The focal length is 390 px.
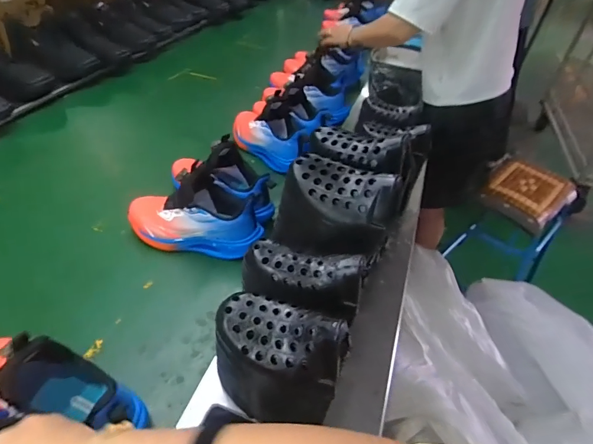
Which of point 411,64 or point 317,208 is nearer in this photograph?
point 317,208

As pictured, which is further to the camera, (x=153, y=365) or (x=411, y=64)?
(x=411, y=64)

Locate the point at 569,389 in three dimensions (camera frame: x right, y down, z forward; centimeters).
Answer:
(73.9, 45.4, 104.8)

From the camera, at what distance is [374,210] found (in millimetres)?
488

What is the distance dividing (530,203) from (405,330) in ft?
2.469

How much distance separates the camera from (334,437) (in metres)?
0.285

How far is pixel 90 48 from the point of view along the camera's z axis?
1.266 metres

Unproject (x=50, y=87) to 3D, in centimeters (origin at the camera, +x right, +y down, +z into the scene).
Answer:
(-71.2, -38.9, 112.0)

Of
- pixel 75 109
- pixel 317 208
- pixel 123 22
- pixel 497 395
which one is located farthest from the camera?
pixel 123 22

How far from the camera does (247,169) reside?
793 mm

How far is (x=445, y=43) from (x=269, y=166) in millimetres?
631

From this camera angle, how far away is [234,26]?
185.2 centimetres

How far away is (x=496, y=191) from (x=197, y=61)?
3.980 ft

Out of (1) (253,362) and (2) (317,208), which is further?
(2) (317,208)

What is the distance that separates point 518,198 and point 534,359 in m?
0.546

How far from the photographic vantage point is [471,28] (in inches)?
41.16

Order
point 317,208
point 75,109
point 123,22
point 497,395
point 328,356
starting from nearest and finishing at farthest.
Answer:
1. point 328,356
2. point 317,208
3. point 497,395
4. point 75,109
5. point 123,22

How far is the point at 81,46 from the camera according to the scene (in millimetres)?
1247

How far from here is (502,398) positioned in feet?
3.416

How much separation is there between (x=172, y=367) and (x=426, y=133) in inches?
23.40

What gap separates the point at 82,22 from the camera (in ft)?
4.232

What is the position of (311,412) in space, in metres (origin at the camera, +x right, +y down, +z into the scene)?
(0.016, 0.204, 0.414)

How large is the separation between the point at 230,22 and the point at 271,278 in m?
1.760
